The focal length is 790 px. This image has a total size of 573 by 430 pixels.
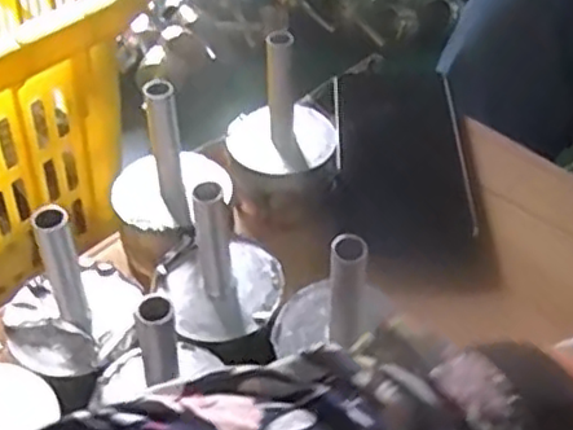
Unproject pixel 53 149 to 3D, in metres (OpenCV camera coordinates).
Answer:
(-0.182, -0.051, 0.618)

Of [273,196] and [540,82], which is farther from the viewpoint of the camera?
[540,82]

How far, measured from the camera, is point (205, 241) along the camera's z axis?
1.127 feet

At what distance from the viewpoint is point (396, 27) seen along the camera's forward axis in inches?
44.80

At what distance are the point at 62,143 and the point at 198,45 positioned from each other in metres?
0.530

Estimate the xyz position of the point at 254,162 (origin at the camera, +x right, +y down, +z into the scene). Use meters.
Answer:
(-0.018, -0.029, 0.434)

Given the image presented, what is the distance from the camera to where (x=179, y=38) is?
3.626 ft

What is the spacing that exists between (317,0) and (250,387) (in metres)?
1.043

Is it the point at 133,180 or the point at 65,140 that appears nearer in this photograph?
the point at 133,180

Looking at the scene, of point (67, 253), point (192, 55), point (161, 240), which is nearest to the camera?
point (67, 253)

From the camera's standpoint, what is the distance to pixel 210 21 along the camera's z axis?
44.97 inches

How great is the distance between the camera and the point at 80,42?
528 millimetres

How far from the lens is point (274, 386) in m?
0.213

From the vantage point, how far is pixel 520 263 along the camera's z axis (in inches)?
16.85

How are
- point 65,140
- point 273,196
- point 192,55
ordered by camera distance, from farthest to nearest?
1. point 192,55
2. point 65,140
3. point 273,196

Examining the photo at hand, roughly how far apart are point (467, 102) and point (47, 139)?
0.316 meters

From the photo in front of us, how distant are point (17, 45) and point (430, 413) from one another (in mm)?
403

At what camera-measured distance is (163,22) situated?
44.61 inches

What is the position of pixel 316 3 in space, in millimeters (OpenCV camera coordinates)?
(45, -321, 1186)

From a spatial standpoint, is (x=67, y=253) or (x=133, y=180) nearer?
(x=67, y=253)

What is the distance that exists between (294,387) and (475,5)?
0.378 meters

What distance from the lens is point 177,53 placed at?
1102 millimetres

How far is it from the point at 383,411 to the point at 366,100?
33.8 centimetres
